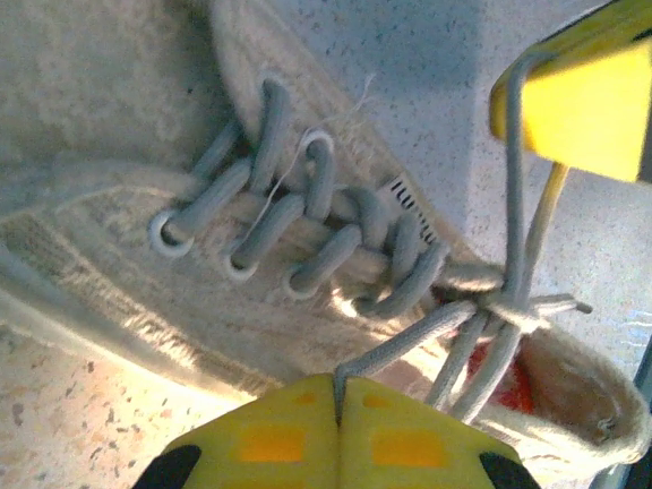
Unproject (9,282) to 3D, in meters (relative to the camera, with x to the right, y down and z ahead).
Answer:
(-0.050, 0.006, 0.070)

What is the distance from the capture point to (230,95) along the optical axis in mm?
92

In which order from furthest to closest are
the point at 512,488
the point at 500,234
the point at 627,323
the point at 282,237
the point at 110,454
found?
the point at 627,323, the point at 500,234, the point at 110,454, the point at 282,237, the point at 512,488

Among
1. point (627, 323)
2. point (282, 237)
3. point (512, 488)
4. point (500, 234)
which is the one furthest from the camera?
point (627, 323)

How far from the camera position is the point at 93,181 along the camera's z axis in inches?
2.89

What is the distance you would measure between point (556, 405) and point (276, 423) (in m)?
0.108

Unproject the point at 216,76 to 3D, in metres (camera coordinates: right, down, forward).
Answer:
(-0.025, -0.039, 0.101)

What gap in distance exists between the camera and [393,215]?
115 millimetres

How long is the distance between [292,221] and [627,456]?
0.123 metres

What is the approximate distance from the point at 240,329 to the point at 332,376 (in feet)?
0.068

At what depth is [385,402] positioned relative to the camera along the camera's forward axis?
0.256ft

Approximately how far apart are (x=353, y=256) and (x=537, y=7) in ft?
1.066

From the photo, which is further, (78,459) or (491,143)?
(491,143)

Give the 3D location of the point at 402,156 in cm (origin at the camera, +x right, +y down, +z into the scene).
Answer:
(3.5, -4.0, 20.3)

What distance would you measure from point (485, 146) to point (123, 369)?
0.217 meters

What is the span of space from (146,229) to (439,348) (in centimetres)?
7.5

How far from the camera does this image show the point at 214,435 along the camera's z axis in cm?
6.8

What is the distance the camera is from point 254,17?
0.328 ft

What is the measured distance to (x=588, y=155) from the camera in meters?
0.116

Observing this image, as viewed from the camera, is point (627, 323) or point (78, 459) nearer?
point (78, 459)

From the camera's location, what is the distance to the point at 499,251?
0.833 ft

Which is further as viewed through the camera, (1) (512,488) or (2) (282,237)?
(2) (282,237)

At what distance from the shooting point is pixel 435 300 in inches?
4.22
